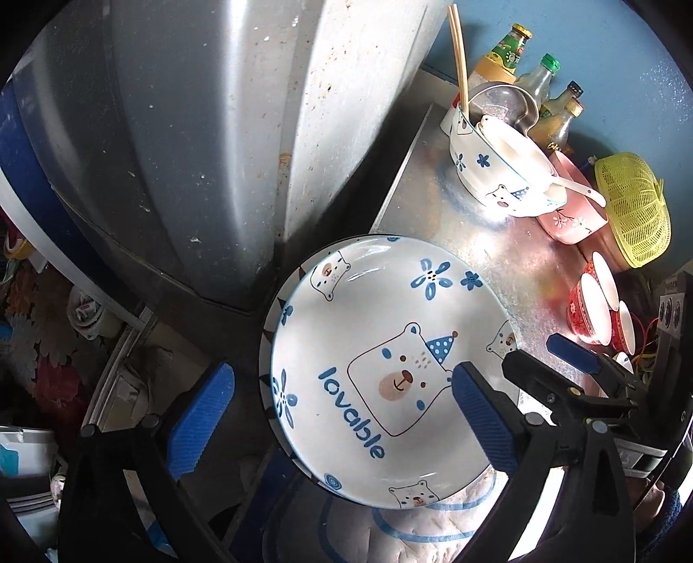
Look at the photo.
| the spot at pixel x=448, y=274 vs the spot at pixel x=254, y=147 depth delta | 107 millimeters |
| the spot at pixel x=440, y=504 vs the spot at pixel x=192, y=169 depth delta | 79 millimeters |
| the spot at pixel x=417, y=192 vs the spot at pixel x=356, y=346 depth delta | 114 millimeters |
